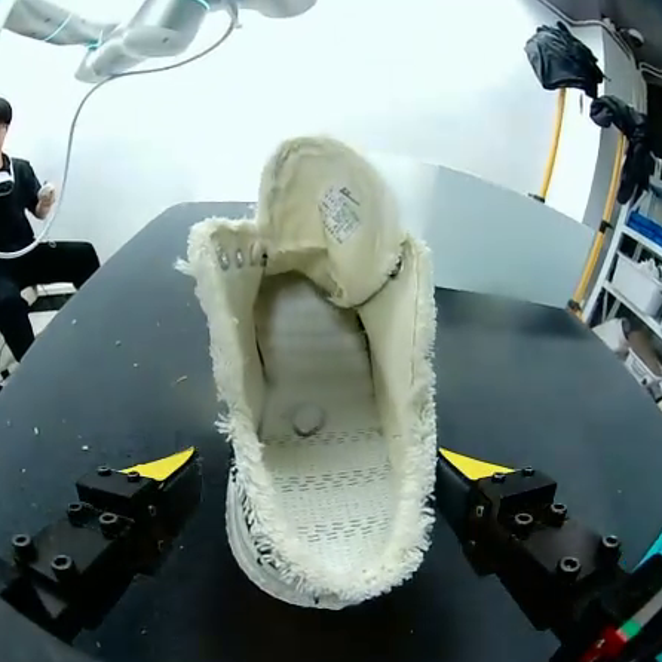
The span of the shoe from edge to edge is 3.1 in.
